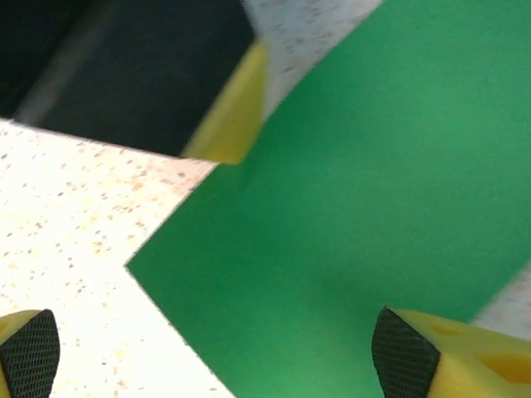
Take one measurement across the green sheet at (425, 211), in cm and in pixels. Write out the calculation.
True size ≈ 10.5 cm
Edges: (299, 85), (501, 286)
Size in pixels = √((501 - 299)² + (286 - 85)²) = 285 px
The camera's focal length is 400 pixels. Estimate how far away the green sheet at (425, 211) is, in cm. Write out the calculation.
Distance = focal length · true size / size in pixels = 400 · 10.5 / 285 = 14.7 cm
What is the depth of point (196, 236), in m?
0.178
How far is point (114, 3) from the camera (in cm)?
7.7
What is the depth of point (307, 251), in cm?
16.0
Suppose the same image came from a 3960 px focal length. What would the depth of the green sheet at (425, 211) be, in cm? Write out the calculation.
Distance = focal length · true size / size in pixels = 3960 · 10.5 / 285 = 145.9 cm
